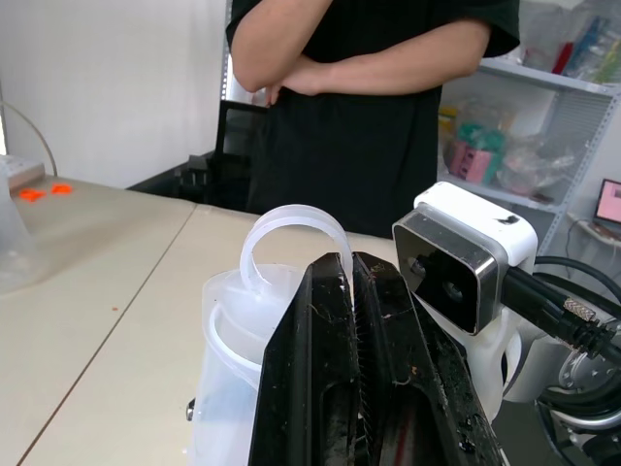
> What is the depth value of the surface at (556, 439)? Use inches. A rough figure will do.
11 inches
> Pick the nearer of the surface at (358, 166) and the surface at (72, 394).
the surface at (72, 394)
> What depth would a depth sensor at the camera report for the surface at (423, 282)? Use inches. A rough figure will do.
6 inches
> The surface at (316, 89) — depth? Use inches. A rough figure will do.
25 inches
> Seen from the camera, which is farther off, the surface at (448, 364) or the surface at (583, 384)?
the surface at (583, 384)
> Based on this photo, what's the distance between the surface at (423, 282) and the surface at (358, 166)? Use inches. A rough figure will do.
23 inches
